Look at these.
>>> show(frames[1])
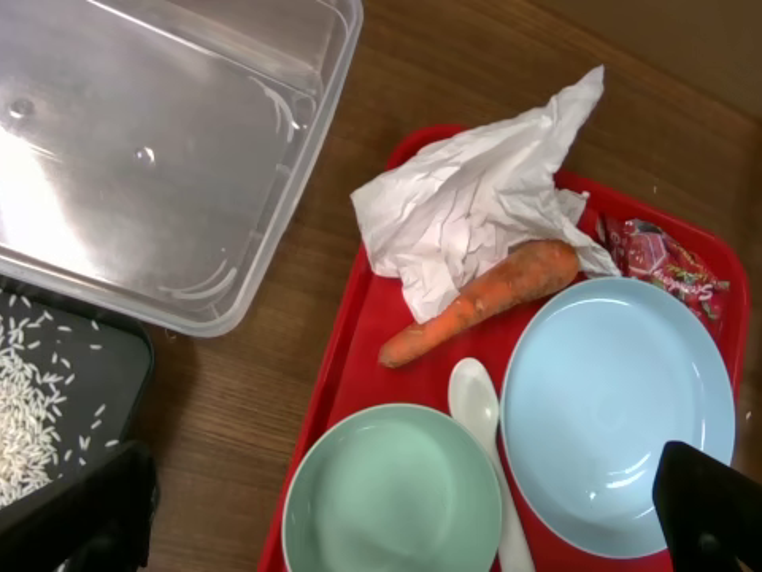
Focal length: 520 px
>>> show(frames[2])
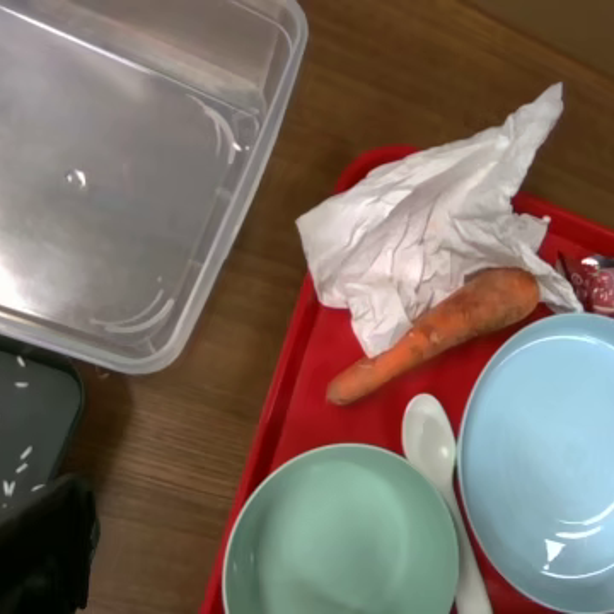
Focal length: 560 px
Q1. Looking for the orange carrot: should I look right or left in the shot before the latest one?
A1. right

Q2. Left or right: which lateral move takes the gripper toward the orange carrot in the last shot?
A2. right

